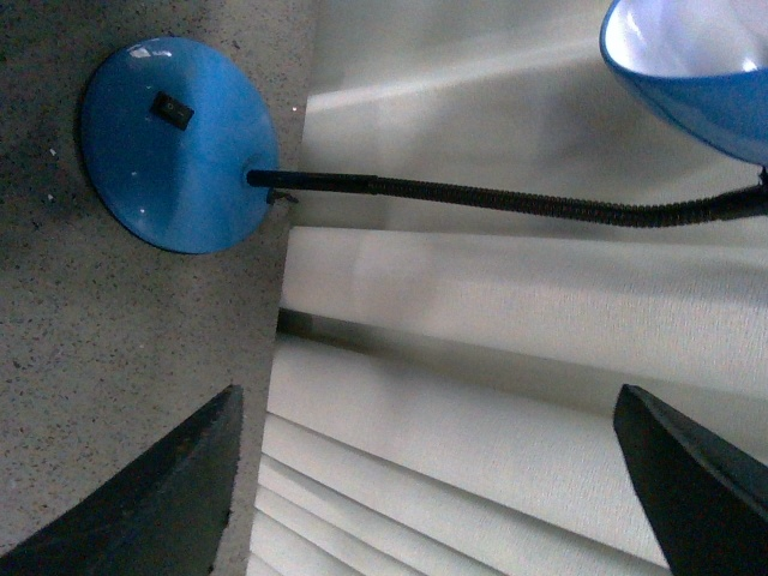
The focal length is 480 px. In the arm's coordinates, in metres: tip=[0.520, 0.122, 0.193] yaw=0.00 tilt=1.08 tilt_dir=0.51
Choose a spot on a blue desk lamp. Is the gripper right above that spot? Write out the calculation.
Blue desk lamp: at (181, 144)
Where the gripper would land: left of the image
Gap right in the image ~ 0.104 m
Gap up in the image ~ 0.098 m
Image right, in the arm's axes = (cos(yaw), sin(yaw)) = (cos(0.00), sin(0.00)) = (1.000, 0.000)
Image up, in the arm's axes = (-sin(yaw), cos(yaw)) = (0.000, 1.000)
Move = gap right * image right + gap up * image up = 0.104 * (1.000, 0.000) + 0.098 * (0.000, 1.000) = (0.104, 0.098) m
Target = tip + move = (0.520, 0.122) + (0.104, 0.098) = (0.624, 0.220) m
Length of the move = sqrt(0.104**2 + 0.098**2) = 0.143 m
Lined up (within 0.02 m)? 0.143 >= 0.02, so no
